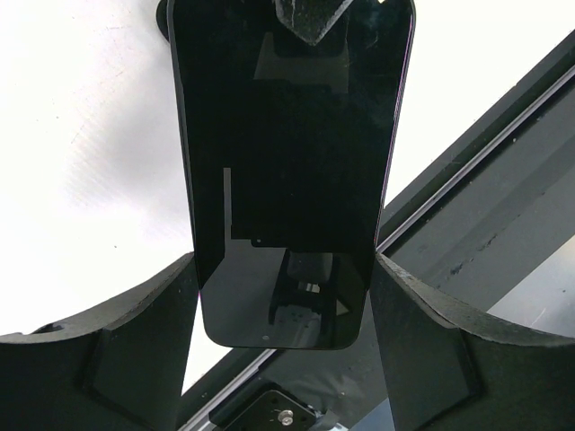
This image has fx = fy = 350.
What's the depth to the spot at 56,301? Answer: 0.24 meters
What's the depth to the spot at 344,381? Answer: 0.33 meters
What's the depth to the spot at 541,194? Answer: 0.31 meters
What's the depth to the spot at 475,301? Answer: 0.33 meters
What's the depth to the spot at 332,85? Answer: 0.11 meters
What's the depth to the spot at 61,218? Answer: 0.23 meters
